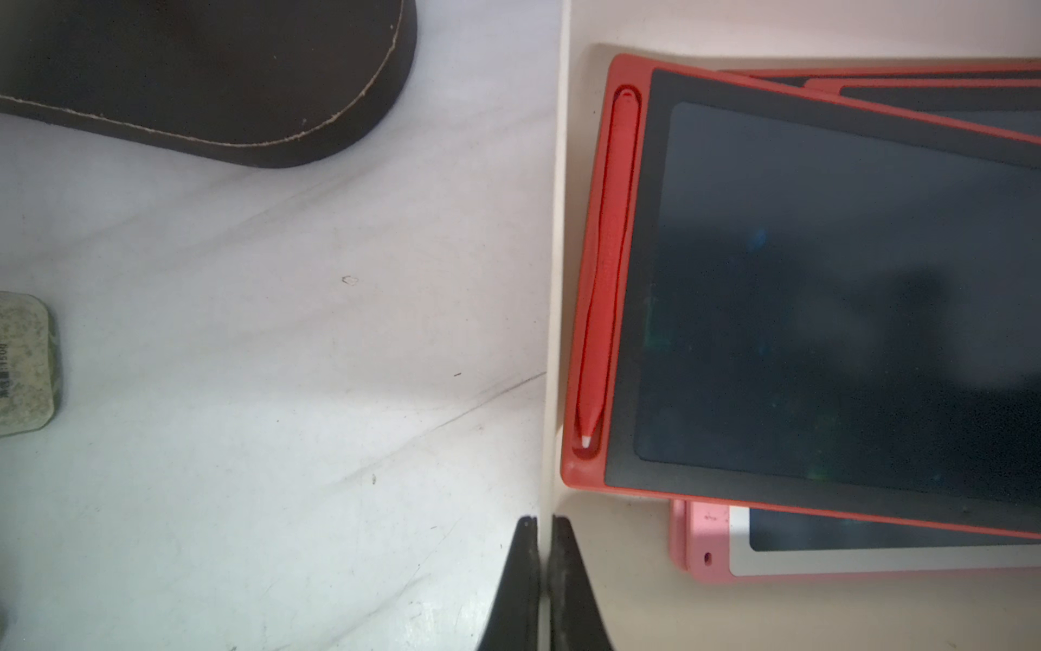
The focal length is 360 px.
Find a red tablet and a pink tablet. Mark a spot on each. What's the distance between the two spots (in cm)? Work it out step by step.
Red tablet: at (808, 349), depth ≈ 13.3 cm
Pink tablet: at (728, 543), depth ≈ 14.1 cm
Offset across the image ≈ 7.5 cm
Depth offset = 14.1 - 13.3 = 0.8 cm
Distance = √(offset across the image² + depth offset²) = √(7.5² + 0.8²) = 7.5 cm
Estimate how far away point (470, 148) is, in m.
0.16
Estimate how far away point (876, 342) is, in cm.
13.3
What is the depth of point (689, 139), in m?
0.12
